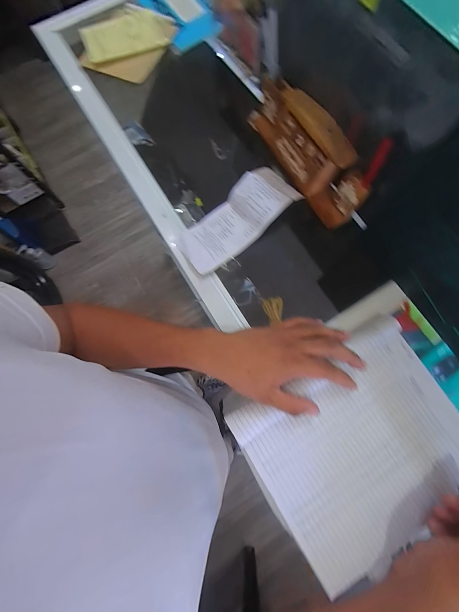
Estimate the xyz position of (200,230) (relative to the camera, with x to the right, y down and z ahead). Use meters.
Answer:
(-0.045, -0.117, 0.388)

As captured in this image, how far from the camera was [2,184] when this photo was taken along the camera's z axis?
4.133ft

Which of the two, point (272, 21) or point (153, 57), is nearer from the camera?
point (272, 21)

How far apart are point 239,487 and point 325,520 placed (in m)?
1.13

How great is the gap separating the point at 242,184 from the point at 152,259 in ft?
4.17

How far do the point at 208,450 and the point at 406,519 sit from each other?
24.2cm

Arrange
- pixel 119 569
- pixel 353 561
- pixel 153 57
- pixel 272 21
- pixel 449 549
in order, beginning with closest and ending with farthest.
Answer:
pixel 119 569, pixel 449 549, pixel 353 561, pixel 272 21, pixel 153 57

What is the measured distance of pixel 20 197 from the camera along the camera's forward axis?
1.32 m

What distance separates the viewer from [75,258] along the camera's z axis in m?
1.48

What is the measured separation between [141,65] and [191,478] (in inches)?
26.49

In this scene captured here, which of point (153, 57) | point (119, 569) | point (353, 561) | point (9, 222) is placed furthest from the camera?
point (9, 222)

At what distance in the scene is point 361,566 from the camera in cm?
27.8

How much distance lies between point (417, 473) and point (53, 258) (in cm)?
176.4

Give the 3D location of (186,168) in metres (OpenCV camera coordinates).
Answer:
(-0.127, -0.406, 0.739)

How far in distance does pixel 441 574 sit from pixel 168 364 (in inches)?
13.21

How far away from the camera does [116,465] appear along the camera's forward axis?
0.19m

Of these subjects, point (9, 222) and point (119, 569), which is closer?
point (119, 569)

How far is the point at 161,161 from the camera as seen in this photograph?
71.0 centimetres

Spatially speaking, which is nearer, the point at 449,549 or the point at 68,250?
the point at 449,549

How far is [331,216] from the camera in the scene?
375 mm

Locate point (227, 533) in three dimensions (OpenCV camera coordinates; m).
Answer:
(-0.008, 1.045, 1.148)

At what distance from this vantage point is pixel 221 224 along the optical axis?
0.39 metres

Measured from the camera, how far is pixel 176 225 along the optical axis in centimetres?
39.0
